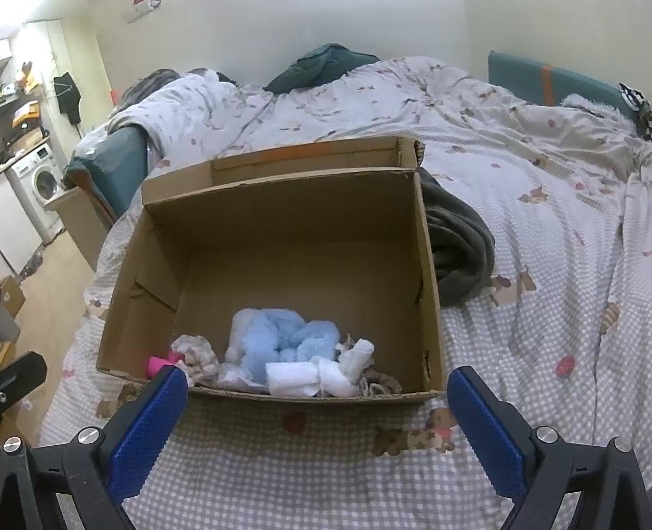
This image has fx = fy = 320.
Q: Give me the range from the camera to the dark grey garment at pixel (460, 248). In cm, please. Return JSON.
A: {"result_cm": 31.2}
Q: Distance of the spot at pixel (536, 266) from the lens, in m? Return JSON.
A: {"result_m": 0.321}
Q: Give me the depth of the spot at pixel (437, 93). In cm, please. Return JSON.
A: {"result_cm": 110.7}
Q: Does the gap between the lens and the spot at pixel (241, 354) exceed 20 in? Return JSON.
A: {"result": false}
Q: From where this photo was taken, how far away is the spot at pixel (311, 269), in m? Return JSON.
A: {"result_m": 0.343}
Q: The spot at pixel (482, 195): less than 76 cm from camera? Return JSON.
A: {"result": true}
